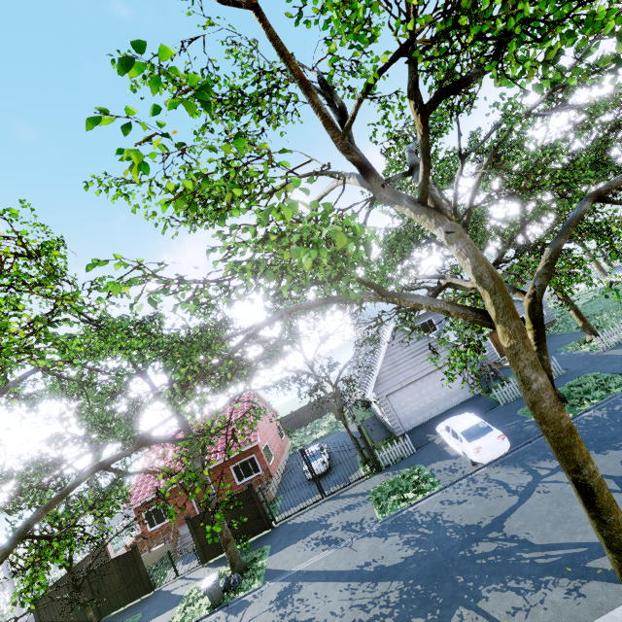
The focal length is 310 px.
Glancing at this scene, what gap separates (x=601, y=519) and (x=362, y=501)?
12001 mm

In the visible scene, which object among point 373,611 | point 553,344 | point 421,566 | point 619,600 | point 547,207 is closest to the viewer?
point 619,600

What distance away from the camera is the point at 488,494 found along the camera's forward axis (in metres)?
11.2

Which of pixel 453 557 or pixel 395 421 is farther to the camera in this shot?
pixel 395 421

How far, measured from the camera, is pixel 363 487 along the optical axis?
1614 centimetres

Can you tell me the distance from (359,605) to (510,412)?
38.5 ft

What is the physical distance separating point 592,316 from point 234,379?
29.7m

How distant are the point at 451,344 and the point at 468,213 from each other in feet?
27.3

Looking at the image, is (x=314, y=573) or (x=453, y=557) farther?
(x=314, y=573)

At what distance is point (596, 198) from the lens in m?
5.82

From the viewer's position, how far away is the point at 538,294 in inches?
210

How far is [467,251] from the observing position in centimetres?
528

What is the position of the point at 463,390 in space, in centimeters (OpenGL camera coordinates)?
(945, -492, -1931)

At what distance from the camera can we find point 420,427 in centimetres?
1864

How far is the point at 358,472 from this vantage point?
18094mm

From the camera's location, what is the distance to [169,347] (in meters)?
8.79

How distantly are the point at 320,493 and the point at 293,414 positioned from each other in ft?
76.1

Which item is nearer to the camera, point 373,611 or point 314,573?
point 373,611

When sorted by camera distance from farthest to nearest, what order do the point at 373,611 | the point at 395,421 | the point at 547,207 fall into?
the point at 395,421
the point at 547,207
the point at 373,611

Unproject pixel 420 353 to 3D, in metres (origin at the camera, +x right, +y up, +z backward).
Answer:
(6.90, -2.67, -19.64)

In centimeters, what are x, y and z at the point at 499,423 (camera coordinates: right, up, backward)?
(943, -563, -1560)

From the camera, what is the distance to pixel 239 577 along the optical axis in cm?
1336

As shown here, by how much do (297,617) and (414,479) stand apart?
7083 millimetres
